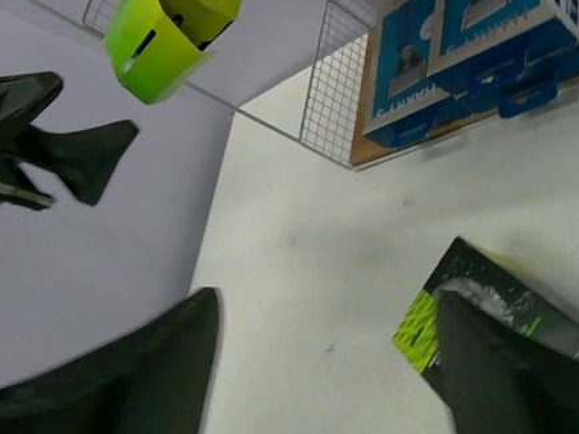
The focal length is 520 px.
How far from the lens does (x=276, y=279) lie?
668 millimetres

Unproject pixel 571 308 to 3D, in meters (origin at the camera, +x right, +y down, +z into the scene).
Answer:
(0.193, 0.063, 0.341)

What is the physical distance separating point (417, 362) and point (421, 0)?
0.362 meters

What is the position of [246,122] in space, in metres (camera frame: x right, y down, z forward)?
(-0.073, -0.162, 0.913)

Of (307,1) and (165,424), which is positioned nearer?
(165,424)

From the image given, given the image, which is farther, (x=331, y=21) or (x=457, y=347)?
(x=331, y=21)

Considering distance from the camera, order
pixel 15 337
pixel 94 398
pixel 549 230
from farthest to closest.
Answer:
pixel 15 337 > pixel 549 230 > pixel 94 398

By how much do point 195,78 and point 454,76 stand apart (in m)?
0.605

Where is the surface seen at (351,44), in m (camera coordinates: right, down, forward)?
(0.084, -0.233, 0.703)

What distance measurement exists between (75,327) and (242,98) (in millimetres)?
476

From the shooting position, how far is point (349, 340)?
0.517 metres

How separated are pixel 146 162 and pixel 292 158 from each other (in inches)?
12.26

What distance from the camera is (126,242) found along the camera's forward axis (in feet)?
2.908

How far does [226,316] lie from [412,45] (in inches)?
17.42

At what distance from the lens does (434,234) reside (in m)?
0.468

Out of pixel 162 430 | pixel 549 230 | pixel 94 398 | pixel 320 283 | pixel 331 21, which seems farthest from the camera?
pixel 331 21

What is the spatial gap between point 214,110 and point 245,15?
30.5 cm

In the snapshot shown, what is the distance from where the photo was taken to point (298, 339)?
23.23 inches

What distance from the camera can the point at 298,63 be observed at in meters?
0.806

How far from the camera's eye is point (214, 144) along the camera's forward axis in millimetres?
1001

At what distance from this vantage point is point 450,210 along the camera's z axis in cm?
46.2

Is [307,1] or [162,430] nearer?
[162,430]

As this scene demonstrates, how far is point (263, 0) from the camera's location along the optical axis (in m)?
0.686
